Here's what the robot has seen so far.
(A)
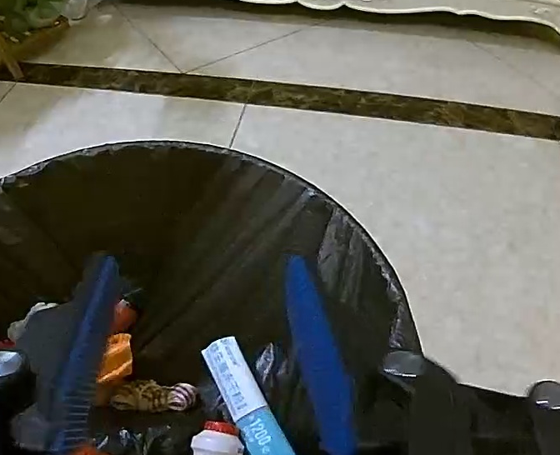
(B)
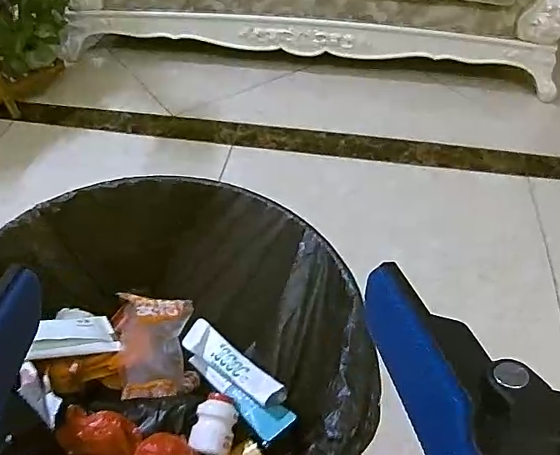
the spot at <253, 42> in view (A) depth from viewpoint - 137.1 cm.
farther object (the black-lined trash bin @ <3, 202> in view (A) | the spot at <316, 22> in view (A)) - The spot at <316, 22> in view (A).
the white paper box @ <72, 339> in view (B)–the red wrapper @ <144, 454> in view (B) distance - 9.8 cm.
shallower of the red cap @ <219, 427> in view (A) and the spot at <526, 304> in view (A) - The red cap @ <219, 427> in view (A).
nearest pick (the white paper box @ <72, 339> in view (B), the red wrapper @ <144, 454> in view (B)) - The red wrapper.
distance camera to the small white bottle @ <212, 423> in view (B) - 29.6 cm.
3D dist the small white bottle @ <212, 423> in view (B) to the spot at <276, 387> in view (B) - 4.4 cm.
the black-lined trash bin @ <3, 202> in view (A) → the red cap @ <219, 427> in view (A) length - 17.9 cm.
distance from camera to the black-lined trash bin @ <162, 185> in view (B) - 37.5 cm.
